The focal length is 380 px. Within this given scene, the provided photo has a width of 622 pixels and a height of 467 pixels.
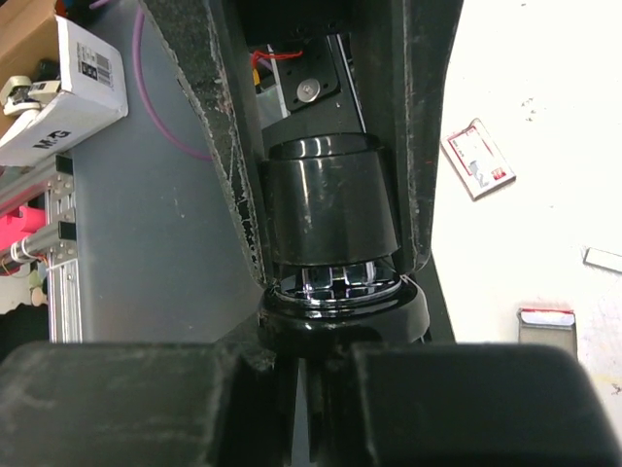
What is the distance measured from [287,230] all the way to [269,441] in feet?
0.122

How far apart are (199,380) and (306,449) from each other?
426 millimetres

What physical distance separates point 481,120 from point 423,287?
0.550 feet

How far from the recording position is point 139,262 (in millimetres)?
551

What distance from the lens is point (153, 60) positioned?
23.55 inches

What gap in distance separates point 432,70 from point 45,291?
36.09 inches

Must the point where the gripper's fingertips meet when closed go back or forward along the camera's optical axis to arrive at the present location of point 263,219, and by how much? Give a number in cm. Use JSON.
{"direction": "back", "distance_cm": 7.1}

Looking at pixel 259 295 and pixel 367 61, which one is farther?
pixel 259 295

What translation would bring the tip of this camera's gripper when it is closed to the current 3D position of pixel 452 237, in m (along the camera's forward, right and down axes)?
(0.208, 0.137, -0.013)

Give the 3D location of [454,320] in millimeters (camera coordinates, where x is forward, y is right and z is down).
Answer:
(347, 132, 80)

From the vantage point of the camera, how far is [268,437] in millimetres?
63

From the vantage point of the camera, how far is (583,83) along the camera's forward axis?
324mm

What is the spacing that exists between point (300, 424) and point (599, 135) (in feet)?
1.280

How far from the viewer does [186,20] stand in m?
0.065

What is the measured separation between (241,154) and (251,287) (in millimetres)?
397

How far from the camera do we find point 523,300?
12.72 inches

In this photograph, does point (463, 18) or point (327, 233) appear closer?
point (327, 233)

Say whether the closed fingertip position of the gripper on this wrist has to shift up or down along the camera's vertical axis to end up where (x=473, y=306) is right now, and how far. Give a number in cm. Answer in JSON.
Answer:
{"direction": "down", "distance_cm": 4.8}

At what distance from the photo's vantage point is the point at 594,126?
0.316m

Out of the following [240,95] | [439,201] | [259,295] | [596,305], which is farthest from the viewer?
[259,295]

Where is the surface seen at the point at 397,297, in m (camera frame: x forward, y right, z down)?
(0.077, 0.018, 0.013)

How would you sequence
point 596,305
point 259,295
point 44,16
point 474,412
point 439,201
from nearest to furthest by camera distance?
point 474,412 < point 596,305 < point 439,201 < point 259,295 < point 44,16

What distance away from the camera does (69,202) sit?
0.652m

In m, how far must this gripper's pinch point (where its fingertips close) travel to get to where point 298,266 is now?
0.077

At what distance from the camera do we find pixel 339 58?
43.6 cm

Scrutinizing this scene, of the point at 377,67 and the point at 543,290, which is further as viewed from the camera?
the point at 543,290

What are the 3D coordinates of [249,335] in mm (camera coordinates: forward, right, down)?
(85, -13, 23)
